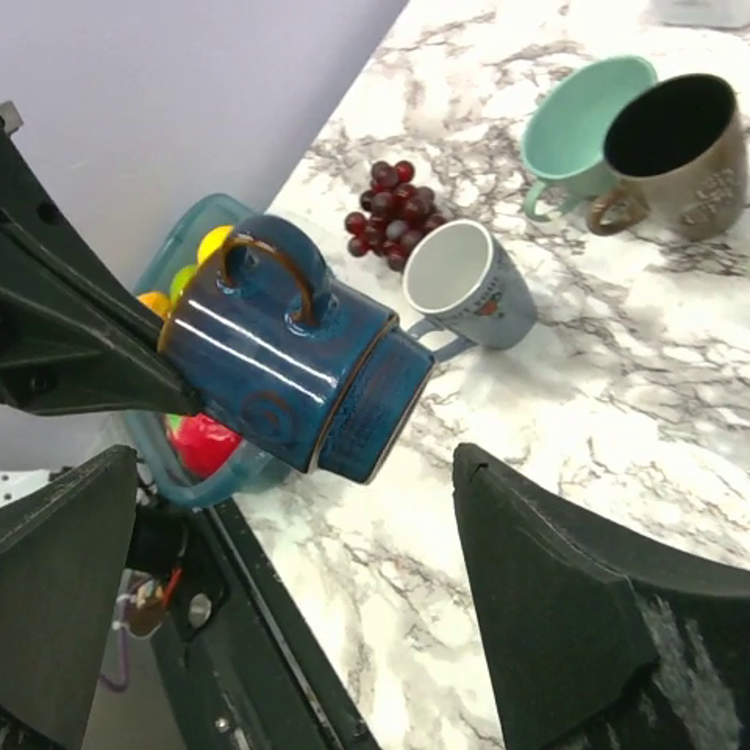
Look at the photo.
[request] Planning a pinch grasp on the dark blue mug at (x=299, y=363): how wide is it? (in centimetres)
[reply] approx. 8.2 cm
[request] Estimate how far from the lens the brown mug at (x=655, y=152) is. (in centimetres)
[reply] approx. 37.1 cm
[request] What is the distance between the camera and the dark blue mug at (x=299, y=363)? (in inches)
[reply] approx. 7.3 in
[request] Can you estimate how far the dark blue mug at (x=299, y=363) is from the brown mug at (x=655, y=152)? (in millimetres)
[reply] approx. 312 mm
